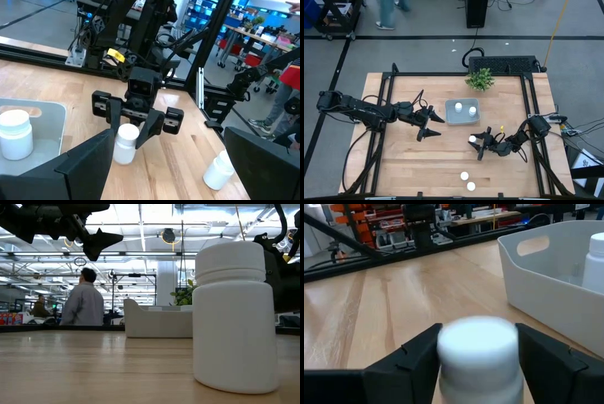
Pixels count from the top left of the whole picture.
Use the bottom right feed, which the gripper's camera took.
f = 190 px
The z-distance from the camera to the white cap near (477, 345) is 79mm.
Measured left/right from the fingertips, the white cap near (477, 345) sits 3mm to the left.
